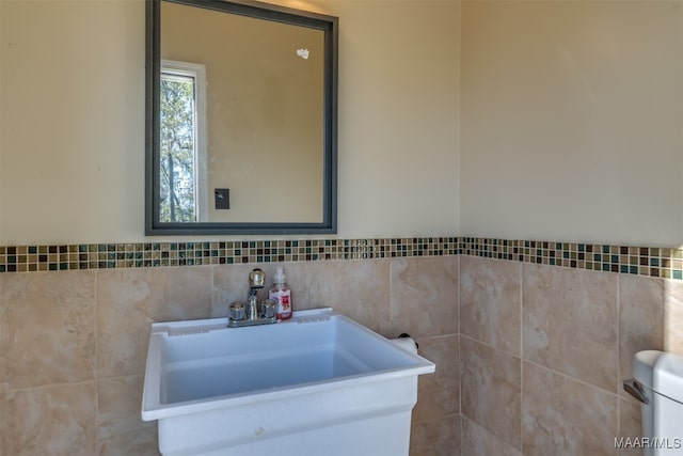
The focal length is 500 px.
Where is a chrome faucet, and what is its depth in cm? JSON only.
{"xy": [252, 304], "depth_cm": 160.0}
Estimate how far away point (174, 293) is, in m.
1.61
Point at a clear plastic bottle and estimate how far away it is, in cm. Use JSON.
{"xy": [281, 295], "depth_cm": 166.3}
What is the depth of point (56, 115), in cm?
149.0
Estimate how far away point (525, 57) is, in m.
1.73
